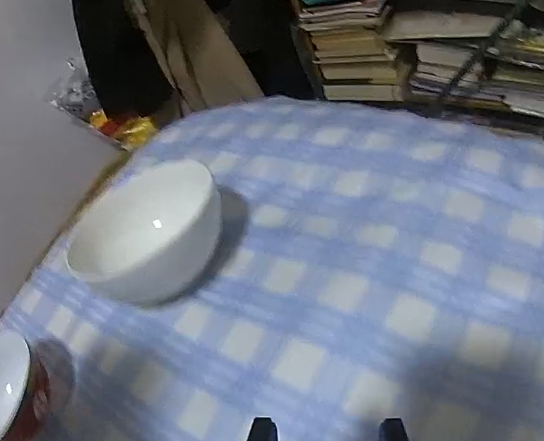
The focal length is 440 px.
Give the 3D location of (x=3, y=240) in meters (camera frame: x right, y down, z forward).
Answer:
(-0.769, 0.014, 1.083)

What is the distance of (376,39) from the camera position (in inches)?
36.79

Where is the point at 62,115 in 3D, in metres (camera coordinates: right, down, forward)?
(-0.611, -0.335, 1.156)

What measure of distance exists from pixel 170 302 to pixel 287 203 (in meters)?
0.129

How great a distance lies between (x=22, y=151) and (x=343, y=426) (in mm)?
1187

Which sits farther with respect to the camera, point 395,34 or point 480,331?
point 395,34

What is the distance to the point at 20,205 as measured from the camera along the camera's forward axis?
3.644ft

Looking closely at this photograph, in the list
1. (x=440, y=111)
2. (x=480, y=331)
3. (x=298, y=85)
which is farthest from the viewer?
(x=298, y=85)

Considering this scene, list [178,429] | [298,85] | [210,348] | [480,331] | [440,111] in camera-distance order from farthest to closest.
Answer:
[298,85] > [440,111] > [210,348] > [178,429] > [480,331]

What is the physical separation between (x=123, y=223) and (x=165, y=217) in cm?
4.0

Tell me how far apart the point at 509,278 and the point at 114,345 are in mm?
304

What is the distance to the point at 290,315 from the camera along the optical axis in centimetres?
28.9

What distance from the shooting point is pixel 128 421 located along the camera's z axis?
0.916 feet

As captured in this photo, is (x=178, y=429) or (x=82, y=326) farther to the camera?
(x=82, y=326)

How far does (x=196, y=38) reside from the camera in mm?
1029

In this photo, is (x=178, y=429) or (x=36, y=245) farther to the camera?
(x=36, y=245)

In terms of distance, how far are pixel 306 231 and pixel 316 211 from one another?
0.024 meters

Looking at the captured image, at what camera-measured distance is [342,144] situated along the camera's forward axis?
410mm

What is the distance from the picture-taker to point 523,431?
0.608ft

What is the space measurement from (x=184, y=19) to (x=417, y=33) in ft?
1.795

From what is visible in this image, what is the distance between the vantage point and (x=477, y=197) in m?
0.314

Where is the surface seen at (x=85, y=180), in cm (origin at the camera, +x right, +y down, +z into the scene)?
(-57.5, -14.7, 127.1)

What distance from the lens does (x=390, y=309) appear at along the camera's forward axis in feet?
0.874
